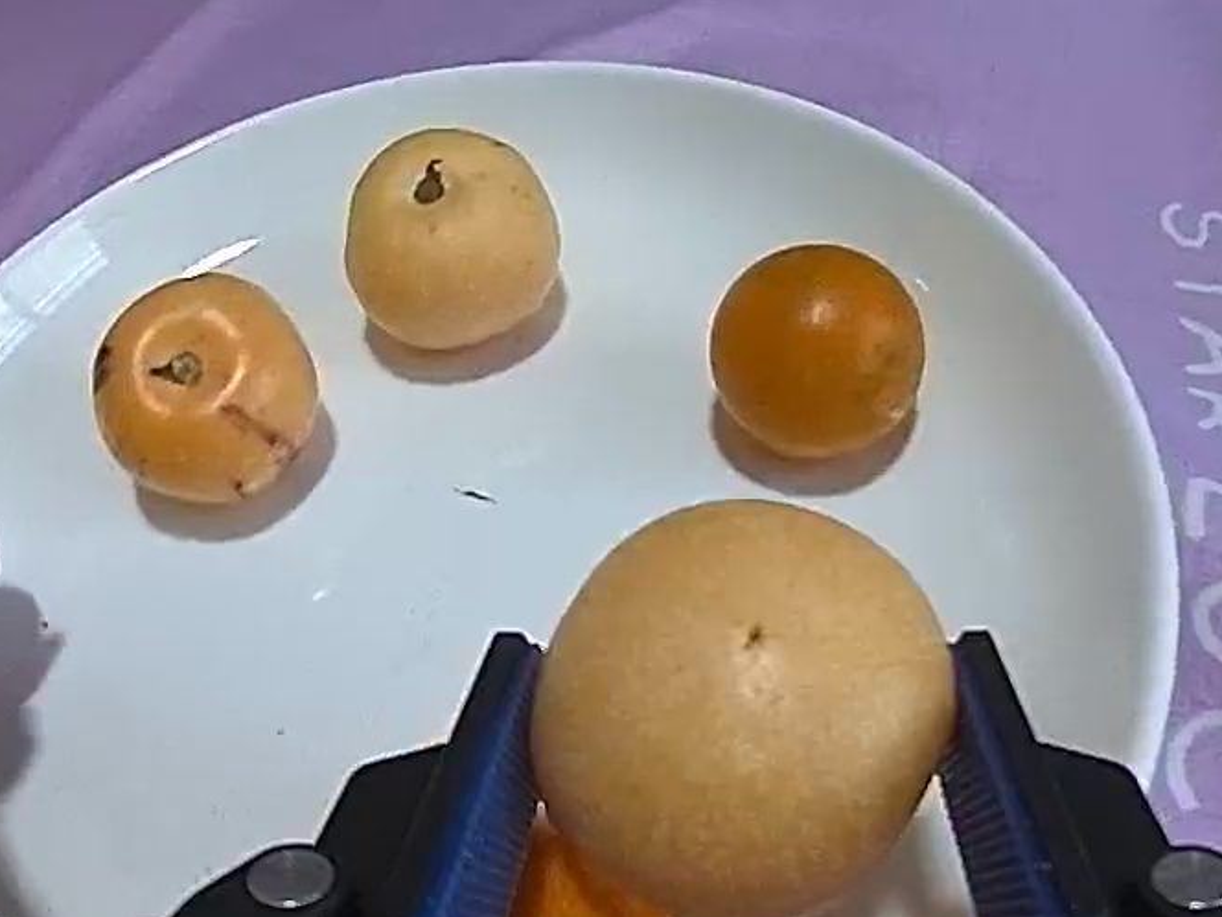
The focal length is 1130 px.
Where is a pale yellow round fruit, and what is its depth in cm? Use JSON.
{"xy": [749, 698], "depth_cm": 10.3}
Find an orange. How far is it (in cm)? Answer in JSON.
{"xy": [821, 348], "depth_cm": 19.1}
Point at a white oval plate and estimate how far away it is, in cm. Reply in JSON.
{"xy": [166, 689], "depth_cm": 18.3}
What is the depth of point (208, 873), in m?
0.158
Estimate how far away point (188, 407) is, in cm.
19.0
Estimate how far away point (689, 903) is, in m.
0.101
